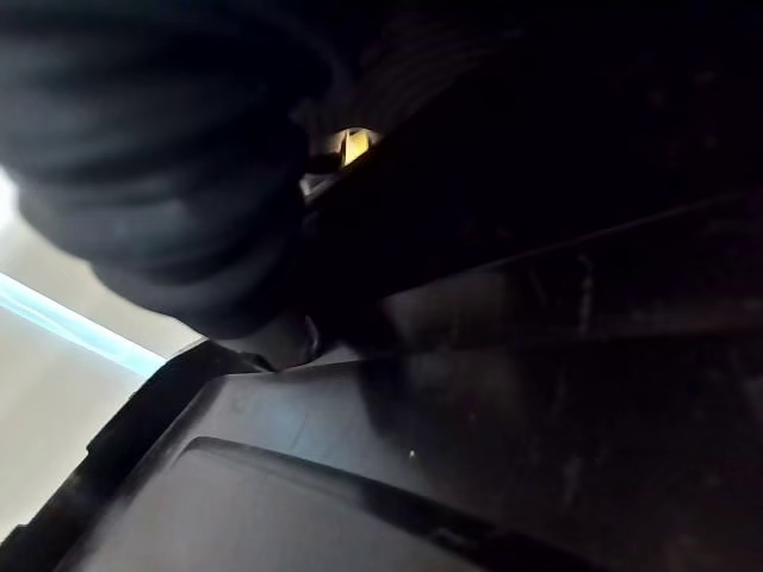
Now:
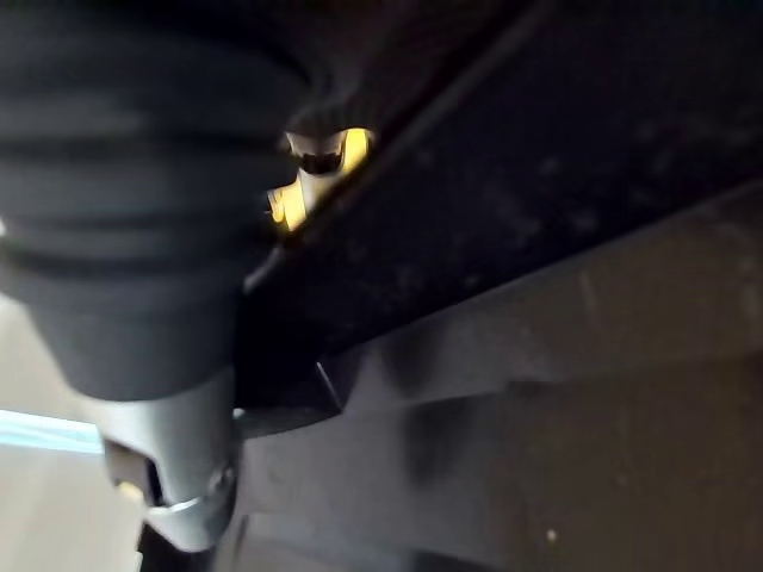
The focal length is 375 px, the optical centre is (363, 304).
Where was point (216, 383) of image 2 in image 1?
on the gripper
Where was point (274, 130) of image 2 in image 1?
on the gripper
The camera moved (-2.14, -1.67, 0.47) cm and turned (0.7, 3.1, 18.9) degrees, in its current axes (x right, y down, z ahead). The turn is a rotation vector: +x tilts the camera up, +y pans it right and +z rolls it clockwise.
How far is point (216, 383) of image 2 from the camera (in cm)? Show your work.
Same point in image 1: it moves with the camera, so can't triangulate
Depth ≈ 7.9 cm
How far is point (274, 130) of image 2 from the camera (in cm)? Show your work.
Same point in image 1: it moves with the camera, so can't triangulate
Depth ≈ 6.0 cm
